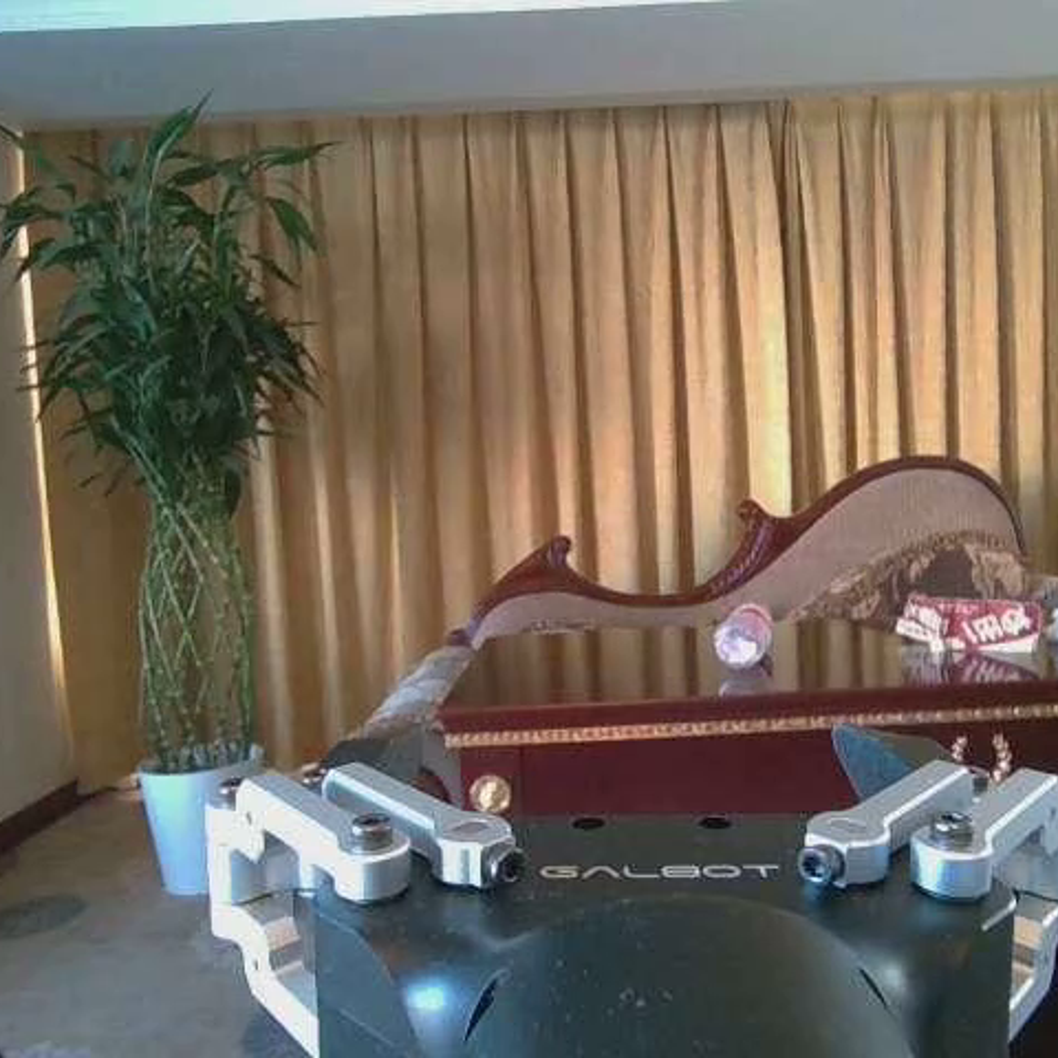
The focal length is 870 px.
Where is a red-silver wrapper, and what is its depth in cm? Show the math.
Position in the image: (940, 622)
Edges: (898, 619), (1039, 628)
Apparent size = √((1039 - 898)² + (628 - 619)²) = 141 px
Actual size ≈ 17.9 cm
Depth = focal length × actual size / apparent size = 870 × 17.9 / 141 = 110.4 cm
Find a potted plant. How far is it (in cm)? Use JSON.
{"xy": [170, 353], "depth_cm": 223.7}
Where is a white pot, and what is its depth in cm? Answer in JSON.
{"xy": [175, 799], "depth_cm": 230.0}
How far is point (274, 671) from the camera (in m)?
3.070
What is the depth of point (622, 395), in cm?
305.2
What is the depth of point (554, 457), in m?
3.081
